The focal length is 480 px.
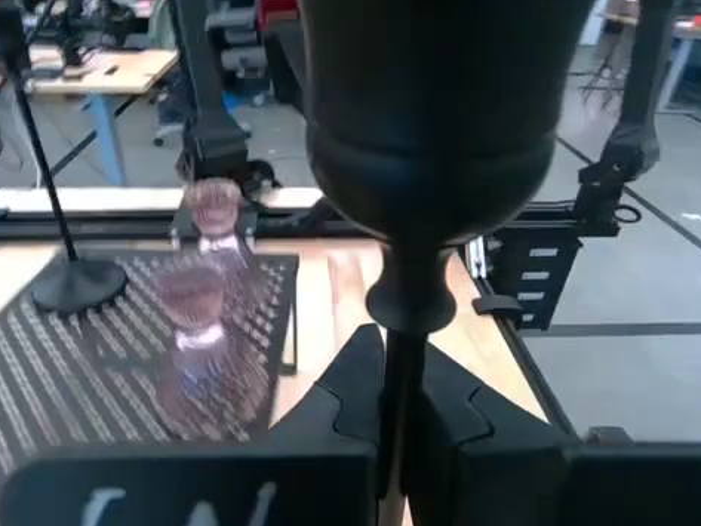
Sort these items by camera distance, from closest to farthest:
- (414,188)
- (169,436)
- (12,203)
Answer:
(414,188) → (169,436) → (12,203)

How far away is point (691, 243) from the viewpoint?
254.2 centimetres

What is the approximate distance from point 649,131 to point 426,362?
76.8 centimetres

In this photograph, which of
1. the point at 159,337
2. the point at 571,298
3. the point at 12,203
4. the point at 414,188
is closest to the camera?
the point at 414,188

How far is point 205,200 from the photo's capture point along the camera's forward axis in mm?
334

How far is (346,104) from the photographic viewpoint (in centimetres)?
6.3

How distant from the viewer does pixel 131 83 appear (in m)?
1.82

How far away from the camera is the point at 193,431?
26.6 centimetres

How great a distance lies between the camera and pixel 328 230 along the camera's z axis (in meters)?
0.74

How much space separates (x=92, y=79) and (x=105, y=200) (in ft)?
4.41

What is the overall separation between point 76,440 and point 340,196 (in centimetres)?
26.5

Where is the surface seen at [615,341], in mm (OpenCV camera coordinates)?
(1016, 301, 1840)

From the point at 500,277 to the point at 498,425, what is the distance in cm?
76.9

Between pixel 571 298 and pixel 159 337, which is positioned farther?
pixel 571 298

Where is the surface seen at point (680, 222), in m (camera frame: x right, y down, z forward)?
(1.881, -0.228, 2.738)

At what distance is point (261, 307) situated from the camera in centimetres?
35.8

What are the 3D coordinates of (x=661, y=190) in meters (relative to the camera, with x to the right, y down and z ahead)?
(2.029, -0.474, 3.139)

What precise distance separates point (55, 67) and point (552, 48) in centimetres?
234.5

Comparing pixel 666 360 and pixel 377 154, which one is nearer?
pixel 377 154

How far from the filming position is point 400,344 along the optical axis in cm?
7.6

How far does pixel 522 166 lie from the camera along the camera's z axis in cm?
6.4

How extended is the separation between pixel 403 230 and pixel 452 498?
0.04 meters

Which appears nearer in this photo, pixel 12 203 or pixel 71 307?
pixel 71 307
